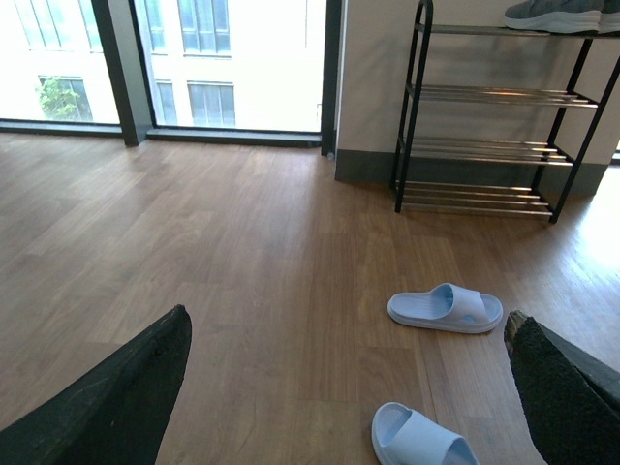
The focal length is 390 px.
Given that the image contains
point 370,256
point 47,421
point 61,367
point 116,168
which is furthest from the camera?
point 116,168

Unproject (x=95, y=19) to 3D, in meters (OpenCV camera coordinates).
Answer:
(-0.819, -0.834, 1.463)

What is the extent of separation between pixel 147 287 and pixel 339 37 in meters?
1.118

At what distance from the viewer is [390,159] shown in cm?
131.6

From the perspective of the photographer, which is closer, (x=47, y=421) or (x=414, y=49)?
(x=47, y=421)

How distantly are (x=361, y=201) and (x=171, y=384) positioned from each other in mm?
1200

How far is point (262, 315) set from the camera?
816 millimetres

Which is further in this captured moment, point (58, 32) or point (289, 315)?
point (58, 32)

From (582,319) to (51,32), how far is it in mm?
2164

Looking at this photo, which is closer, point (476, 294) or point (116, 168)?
point (476, 294)

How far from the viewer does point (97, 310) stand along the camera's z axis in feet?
2.694

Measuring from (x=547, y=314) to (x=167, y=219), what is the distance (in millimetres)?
1024

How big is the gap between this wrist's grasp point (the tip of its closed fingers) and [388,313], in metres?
0.748

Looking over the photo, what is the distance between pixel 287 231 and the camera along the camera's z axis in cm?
110.8

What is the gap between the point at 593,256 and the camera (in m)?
0.999

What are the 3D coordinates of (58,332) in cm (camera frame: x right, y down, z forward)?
(-50.2, 18.9, 76.6)

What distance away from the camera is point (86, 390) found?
2.71 inches

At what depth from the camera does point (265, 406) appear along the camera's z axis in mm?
637

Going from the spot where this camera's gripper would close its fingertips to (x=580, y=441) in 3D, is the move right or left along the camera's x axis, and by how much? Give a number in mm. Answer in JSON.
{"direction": "right", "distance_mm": 44}

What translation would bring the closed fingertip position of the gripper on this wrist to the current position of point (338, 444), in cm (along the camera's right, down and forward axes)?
(3.5, 29.3, 48.5)

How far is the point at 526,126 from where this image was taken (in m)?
1.203

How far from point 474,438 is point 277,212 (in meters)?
0.801

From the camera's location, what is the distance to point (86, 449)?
0.203ft

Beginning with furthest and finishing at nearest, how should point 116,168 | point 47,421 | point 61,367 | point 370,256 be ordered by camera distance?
point 116,168, point 370,256, point 61,367, point 47,421

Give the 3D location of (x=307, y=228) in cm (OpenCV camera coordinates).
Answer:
(-0.6, -2.9, 111.8)

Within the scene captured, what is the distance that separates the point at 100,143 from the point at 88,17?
515 mm

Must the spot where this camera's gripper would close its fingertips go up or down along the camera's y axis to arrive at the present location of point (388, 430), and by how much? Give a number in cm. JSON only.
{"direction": "down", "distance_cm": 26.4}
